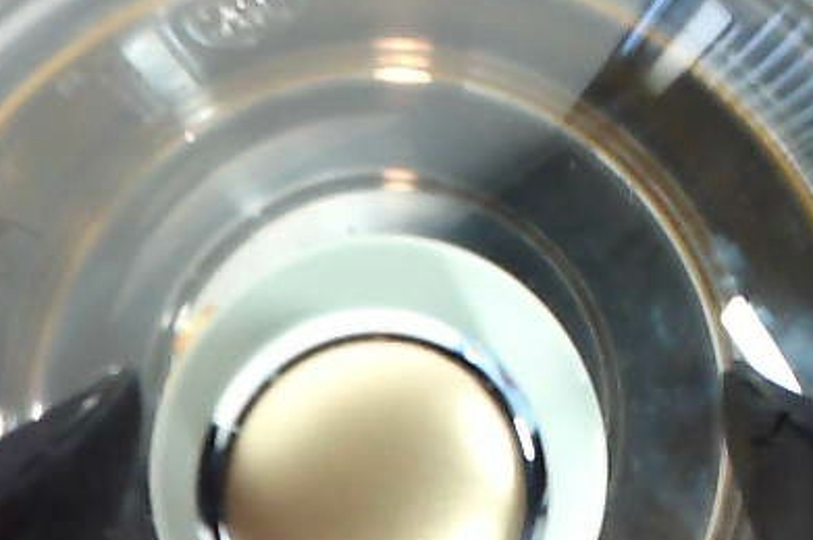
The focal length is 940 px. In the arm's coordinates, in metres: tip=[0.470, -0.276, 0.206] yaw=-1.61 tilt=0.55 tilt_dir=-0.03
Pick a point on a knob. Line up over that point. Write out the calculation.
Knob: pixel (371, 487)
Going straight down, the gripper lands at: (432, 397)
Gap right in the picture ~ -0.009 m
Gap up in the picture ~ -0.011 m
Picture right, in the arm's axes = (cos(yaw), sin(yaw)) = (cos(-1.61), sin(-1.61)) = (-0.039, -0.999)
Picture up, in the arm's axes = (-sin(yaw), cos(yaw)) = (0.999, -0.039)
Move = gap right * picture right + gap up * picture up = -0.009 * (-0.039, -0.999) + (-0.011) * (0.999, -0.039) = (-0.011, 0.009) m
New position = tip + move = (0.470, -0.276) + (-0.011, 0.009) = (0.459, -0.267) m
Length of the move = sqrt((-0.011)**2 + 0.009**2) = 0.014 m
Already lined up (within 0.02 m)? 0.014 < 0.02, so yes
